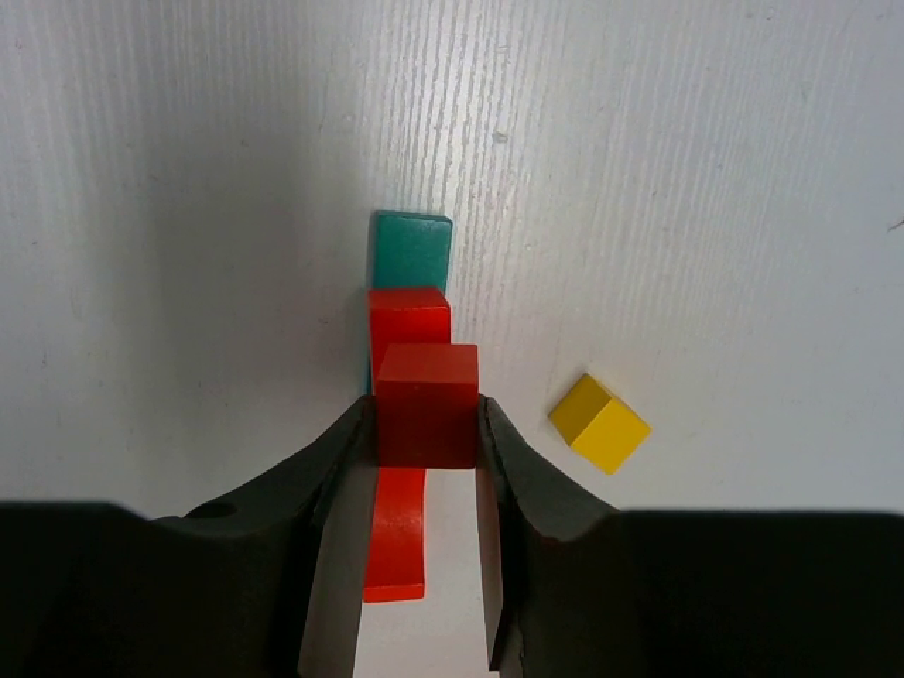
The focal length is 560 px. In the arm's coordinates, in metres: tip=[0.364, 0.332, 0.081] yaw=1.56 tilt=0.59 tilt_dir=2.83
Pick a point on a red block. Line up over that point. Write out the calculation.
Red block: at (425, 387)
Where the gripper would land: (428, 408)
Gap right in the picture ~ -0.002 m
Gap up in the picture ~ 0.010 m
Picture right, in the arm's axes = (cos(yaw), sin(yaw)) = (cos(1.56), sin(1.56)) = (0.011, 1.000)
Picture up, in the arm's axes = (-sin(yaw), cos(yaw)) = (-1.000, 0.011)
Move = gap right * picture right + gap up * picture up = -0.002 * (0.011, 1.000) + 0.010 * (-1.000, 0.011) = (-0.010, -0.002) m
New position = tip + move = (0.364, 0.332) + (-0.010, -0.002) = (0.354, 0.330) m
Distance to move = sqrt((-0.010)**2 + (-0.002)**2) = 0.010 m
Already lined up (within 0.02 m)? 0.010 < 0.02, so yes
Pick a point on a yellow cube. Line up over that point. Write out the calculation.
Yellow cube: at (595, 423)
Where the gripper would land: (428, 408)
Gap right in the picture ~ 0.070 m
Gap up in the picture ~ -0.030 m
Picture right, in the arm's axes = (cos(yaw), sin(yaw)) = (cos(1.56), sin(1.56)) = (0.011, 1.000)
Picture up, in the arm's axes = (-sin(yaw), cos(yaw)) = (-1.000, 0.011)
Move = gap right * picture right + gap up * picture up = 0.070 * (0.011, 1.000) + (-0.030) * (-1.000, 0.011) = (0.031, 0.070) m
New position = tip + move = (0.364, 0.332) + (0.031, 0.070) = (0.395, 0.402) m
Distance to move = sqrt(0.031**2 + 0.070**2) = 0.077 m
Already lined up (within 0.02 m)? 0.077 >= 0.02, so no
